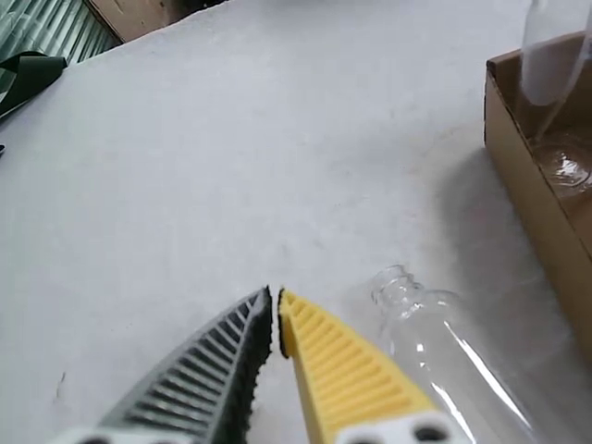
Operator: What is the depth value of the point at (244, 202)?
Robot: 26.4 centimeters
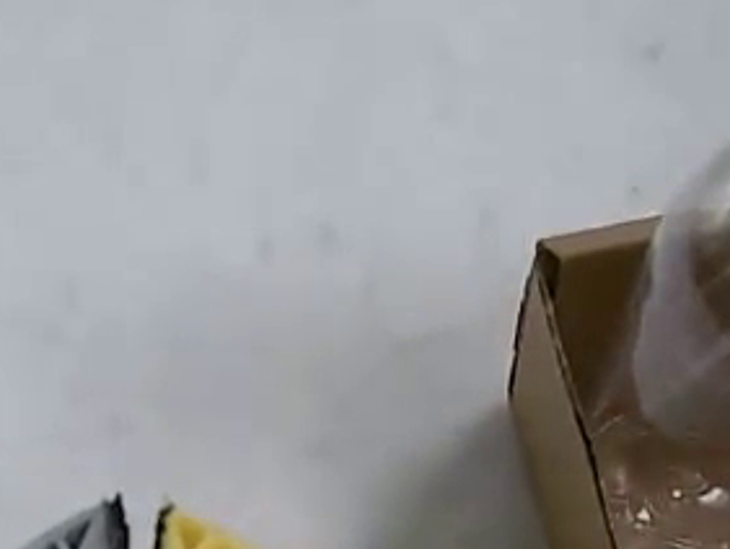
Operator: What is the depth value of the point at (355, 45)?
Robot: 29.3 centimeters
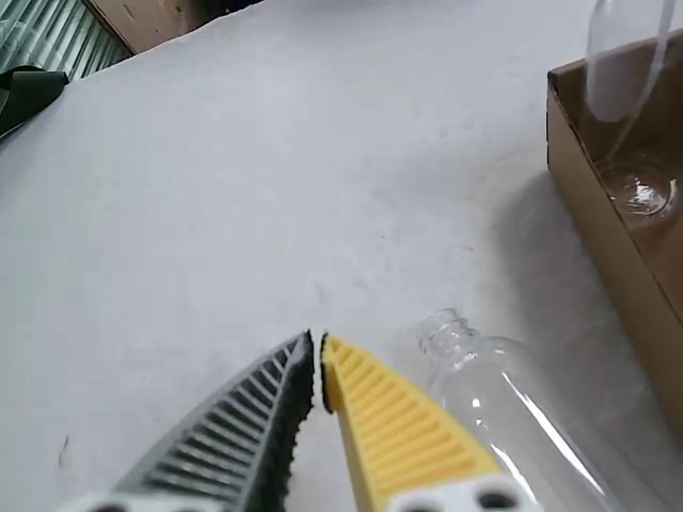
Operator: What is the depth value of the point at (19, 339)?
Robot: 29.1 centimeters
